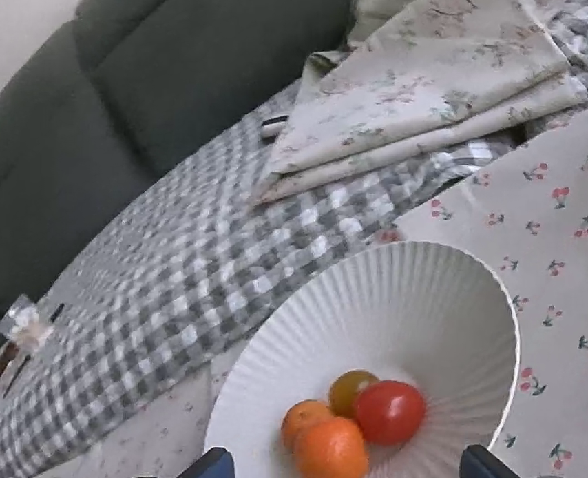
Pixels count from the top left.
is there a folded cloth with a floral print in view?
yes, there's a folded floral cloth lying on the checkered fabric.
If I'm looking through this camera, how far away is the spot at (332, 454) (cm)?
24.3
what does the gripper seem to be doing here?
it seems to be picking up or placing the small round items in the white dish.
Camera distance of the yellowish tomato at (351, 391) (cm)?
29.0
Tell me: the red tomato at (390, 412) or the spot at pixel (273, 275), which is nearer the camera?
red tomato at (390, 412)
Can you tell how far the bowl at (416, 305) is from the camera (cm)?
31.0
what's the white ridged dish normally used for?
it's normally used for holding or serving food.
